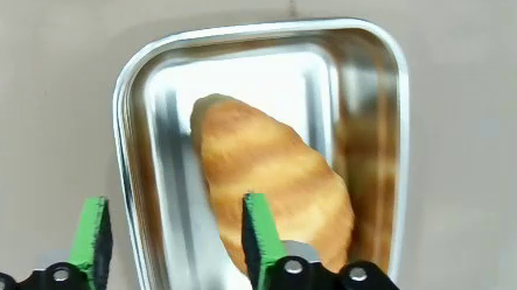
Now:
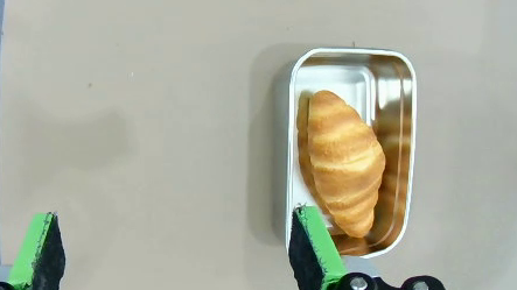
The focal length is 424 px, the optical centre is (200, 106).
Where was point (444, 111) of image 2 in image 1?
[467, 96]
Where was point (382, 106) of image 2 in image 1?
[352, 107]
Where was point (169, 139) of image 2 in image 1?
out of view
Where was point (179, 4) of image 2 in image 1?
out of view
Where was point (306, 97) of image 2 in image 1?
[205, 108]
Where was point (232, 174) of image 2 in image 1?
hidden
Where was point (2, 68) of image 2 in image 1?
out of view
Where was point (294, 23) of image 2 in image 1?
out of view
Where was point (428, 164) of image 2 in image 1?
[444, 183]
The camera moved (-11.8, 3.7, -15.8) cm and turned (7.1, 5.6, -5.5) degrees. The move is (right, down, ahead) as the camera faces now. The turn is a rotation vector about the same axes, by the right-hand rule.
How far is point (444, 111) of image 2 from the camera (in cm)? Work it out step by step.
Same point in image 1: (467, 96)
Lens distortion: too large to triangulate
Depth ~ 42.3 cm
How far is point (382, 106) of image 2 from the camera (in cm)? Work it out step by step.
Same point in image 1: (352, 107)
Lens distortion: too large to triangulate
Depth ~ 38.8 cm
